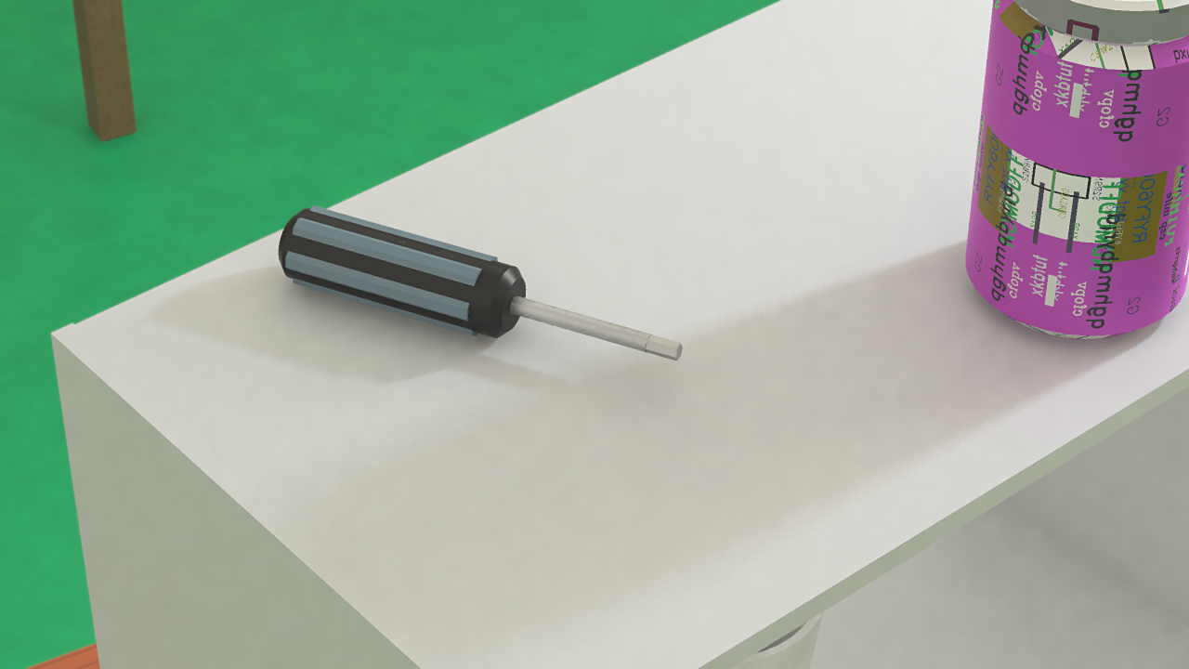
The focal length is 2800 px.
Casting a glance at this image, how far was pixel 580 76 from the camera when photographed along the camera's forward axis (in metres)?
3.455

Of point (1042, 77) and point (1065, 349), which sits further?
point (1065, 349)

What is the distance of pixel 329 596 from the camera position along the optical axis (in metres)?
0.785

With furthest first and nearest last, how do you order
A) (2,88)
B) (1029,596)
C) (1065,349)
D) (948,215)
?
(2,88) > (1029,596) > (948,215) > (1065,349)

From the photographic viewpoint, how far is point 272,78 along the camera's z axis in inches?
135.76

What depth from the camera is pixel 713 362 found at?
86.1cm

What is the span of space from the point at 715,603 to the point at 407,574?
3.42 inches

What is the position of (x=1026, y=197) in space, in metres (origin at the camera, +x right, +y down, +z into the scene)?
(0.130, -0.041, 0.841)

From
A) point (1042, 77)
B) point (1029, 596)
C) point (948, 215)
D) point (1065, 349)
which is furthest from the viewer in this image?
point (1029, 596)

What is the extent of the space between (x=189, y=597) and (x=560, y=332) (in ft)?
0.465

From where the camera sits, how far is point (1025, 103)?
82.4cm

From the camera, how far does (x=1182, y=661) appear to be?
110.3 cm

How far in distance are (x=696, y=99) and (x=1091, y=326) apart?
7.16 inches

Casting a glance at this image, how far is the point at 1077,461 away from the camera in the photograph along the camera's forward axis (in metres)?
1.130

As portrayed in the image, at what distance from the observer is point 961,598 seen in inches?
44.49

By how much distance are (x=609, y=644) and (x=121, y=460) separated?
188 millimetres

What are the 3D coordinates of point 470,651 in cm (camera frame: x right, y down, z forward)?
(-3.4, 8.6, 76.2)

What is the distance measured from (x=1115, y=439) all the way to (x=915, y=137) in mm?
208

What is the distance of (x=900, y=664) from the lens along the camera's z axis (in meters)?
1.101

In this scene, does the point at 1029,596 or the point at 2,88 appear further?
the point at 2,88

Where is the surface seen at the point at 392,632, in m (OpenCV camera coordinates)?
(-0.055, 0.082, 0.767)

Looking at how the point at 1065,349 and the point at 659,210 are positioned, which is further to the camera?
the point at 659,210

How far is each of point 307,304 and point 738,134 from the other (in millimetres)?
170
